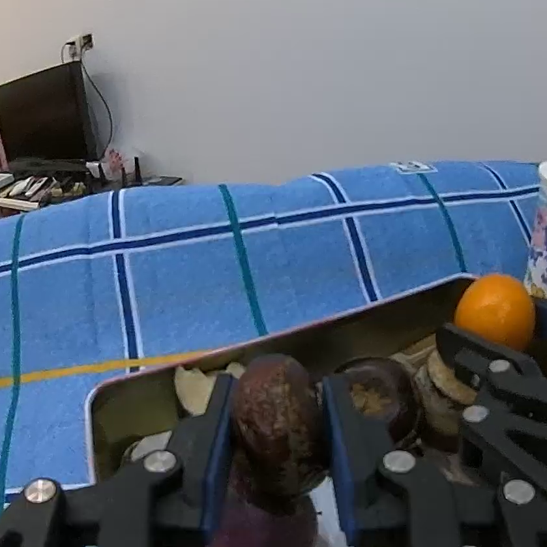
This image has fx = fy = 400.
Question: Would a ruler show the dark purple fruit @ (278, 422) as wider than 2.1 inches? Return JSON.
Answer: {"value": false}

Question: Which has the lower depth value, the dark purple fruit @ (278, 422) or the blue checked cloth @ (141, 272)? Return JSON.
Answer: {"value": "dark purple fruit"}

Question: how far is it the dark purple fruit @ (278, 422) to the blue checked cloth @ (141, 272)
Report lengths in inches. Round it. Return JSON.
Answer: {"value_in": 7}

